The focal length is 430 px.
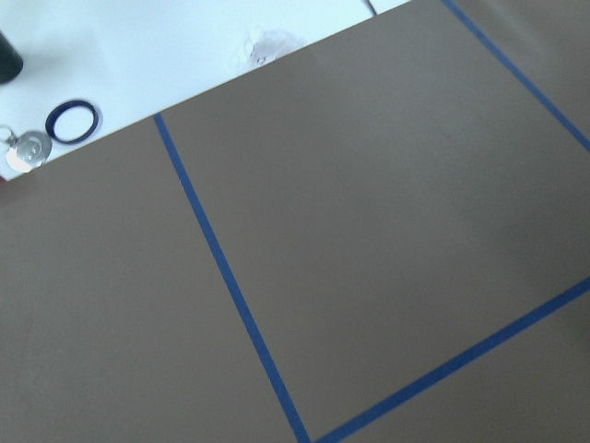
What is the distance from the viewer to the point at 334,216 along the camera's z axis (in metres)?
0.448

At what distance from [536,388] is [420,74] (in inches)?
14.34

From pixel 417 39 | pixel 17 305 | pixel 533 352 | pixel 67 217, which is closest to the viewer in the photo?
pixel 533 352

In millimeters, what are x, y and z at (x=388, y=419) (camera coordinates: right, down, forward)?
(80, 168, 366)

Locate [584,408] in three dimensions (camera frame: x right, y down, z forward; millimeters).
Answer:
(242, 155, 356)

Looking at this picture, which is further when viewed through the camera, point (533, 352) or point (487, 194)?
point (487, 194)

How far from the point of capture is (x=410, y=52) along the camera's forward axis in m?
0.540

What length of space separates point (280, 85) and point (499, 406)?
1.359 ft

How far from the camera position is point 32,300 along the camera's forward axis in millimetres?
438

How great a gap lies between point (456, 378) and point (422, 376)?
0.029m

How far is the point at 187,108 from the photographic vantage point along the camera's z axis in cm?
52.8

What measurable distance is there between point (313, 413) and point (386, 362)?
0.258ft

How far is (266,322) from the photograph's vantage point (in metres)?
0.411

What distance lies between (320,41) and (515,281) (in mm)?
373

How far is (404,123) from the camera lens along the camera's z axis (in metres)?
0.494

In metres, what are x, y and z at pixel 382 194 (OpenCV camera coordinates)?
(0.092, -0.031, 0.454)

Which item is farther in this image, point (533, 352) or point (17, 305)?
point (17, 305)

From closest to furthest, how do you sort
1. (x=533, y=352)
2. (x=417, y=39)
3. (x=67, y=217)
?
(x=533, y=352) < (x=67, y=217) < (x=417, y=39)

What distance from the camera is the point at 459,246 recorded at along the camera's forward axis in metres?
0.425

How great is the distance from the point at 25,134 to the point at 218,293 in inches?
14.35

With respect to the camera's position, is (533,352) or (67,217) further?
(67,217)

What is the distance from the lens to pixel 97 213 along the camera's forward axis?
18.42 inches

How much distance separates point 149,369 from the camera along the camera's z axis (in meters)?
0.402
